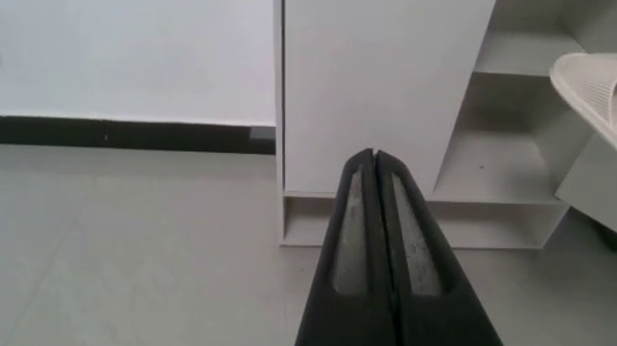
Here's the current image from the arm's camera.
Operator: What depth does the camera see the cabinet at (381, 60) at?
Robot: Around 574 mm.
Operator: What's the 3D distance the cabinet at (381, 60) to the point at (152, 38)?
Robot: Around 502 mm.
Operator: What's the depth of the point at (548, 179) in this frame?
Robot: Around 799 mm.
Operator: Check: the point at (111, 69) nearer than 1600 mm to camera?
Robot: Yes.
